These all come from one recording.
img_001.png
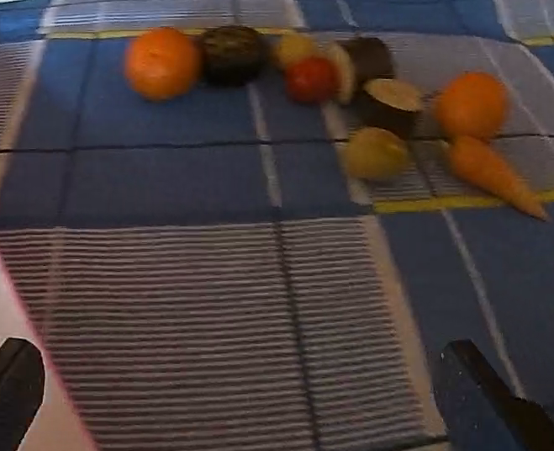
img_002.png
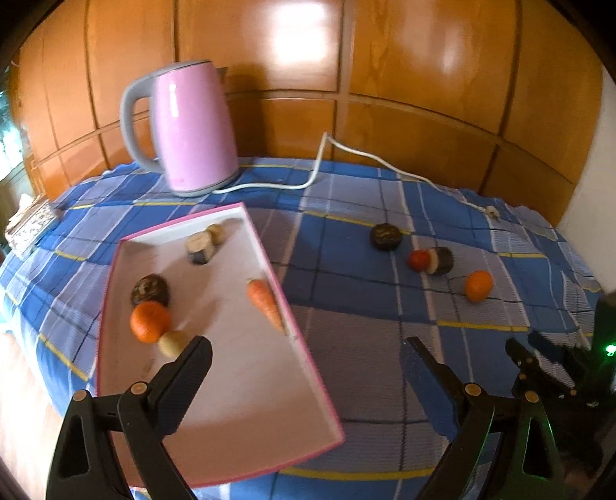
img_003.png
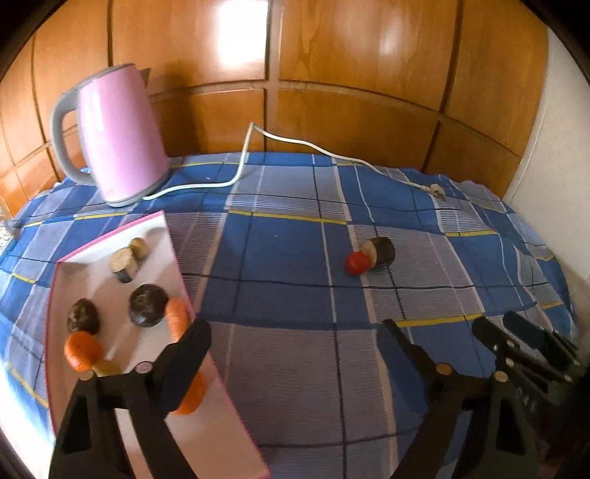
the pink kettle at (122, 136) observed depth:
23 cm
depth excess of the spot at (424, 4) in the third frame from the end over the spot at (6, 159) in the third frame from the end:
14 cm
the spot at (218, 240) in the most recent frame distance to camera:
26 cm
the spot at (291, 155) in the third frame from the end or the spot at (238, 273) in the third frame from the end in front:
the spot at (238, 273) in the third frame from the end
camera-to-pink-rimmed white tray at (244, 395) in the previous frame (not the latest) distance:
16 cm
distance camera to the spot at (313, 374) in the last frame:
17 cm
